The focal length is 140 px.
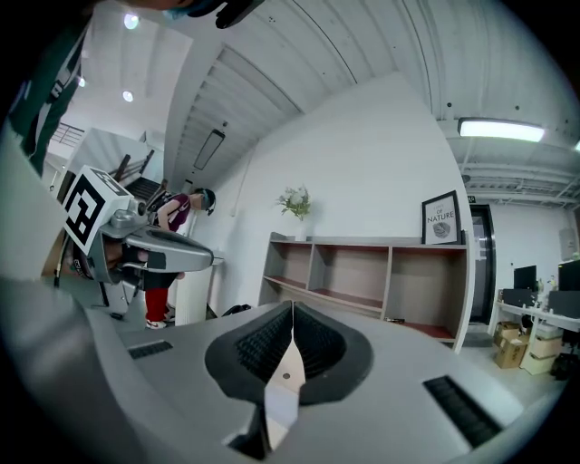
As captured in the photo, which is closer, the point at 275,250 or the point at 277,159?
the point at 275,250

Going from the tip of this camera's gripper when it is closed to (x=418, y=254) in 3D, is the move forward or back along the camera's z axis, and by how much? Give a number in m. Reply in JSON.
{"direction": "forward", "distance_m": 0.339}

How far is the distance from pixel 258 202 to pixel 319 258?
0.958m

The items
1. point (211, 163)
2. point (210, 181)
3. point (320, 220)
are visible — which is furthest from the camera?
point (210, 181)

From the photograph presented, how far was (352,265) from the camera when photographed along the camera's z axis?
2.071 ft

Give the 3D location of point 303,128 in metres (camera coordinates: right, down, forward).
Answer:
(0.117, -1.154, 1.278)

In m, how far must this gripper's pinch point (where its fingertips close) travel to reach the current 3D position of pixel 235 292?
1.335

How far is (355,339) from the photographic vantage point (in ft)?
0.180

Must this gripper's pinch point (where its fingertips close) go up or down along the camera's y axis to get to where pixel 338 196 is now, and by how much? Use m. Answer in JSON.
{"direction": "up", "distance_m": 0.280}

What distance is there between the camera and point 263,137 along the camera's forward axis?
6.456 ft

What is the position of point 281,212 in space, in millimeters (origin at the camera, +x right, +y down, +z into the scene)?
(-88, -171, 1086)

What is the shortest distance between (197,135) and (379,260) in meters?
3.169

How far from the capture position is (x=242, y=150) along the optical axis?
2.365m

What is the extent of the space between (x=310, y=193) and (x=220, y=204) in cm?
191.6

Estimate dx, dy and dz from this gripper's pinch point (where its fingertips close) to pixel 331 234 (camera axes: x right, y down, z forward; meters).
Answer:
(0.225, -0.050, 0.646)

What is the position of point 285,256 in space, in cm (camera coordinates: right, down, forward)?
(-4.4, 15.0, 91.6)

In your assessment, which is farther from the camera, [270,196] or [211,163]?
[211,163]

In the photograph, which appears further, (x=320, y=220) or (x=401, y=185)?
(x=320, y=220)

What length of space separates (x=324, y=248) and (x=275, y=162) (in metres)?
1.156

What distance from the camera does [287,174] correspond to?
1182mm

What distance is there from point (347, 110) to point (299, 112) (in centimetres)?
83.7

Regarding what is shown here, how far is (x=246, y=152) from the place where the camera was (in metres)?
2.259

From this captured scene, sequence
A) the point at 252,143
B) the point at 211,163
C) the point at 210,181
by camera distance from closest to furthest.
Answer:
the point at 252,143 → the point at 211,163 → the point at 210,181

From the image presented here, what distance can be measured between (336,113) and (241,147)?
6.382 feet

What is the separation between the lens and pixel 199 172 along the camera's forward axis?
3.027m

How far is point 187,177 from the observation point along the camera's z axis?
10.470 ft

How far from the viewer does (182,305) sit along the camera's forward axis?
91.0 cm
